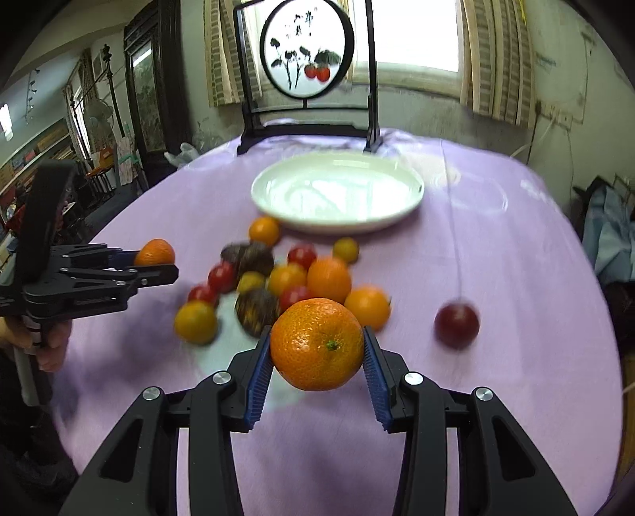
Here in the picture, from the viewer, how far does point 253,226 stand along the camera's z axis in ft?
0.92

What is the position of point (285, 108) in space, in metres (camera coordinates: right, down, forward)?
(-0.085, -0.412, 0.520)

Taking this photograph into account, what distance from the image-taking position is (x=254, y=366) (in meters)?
0.08

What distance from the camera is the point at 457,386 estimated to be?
0.16m

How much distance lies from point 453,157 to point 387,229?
1.088 feet

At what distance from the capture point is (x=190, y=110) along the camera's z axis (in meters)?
1.27

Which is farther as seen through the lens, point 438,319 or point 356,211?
point 356,211

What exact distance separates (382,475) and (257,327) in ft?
0.50

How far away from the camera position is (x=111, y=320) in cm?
22.3

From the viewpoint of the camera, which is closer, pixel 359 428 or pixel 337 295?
pixel 359 428

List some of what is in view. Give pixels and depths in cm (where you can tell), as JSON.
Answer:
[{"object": "yellow-orange fruit", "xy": [196, 322], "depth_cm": 18.9}, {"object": "dark red fruit", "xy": [456, 324], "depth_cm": 16.5}, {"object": "white oval plate", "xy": [337, 220]}]

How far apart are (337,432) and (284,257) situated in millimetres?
192

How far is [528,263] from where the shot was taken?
0.23 metres

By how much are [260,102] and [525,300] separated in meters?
1.45

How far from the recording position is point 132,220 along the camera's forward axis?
387 mm

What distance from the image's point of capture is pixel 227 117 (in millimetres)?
1247

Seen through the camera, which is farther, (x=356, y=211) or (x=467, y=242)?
(x=356, y=211)

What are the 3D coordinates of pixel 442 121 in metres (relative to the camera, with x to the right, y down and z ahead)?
(0.560, -0.674, 0.856)
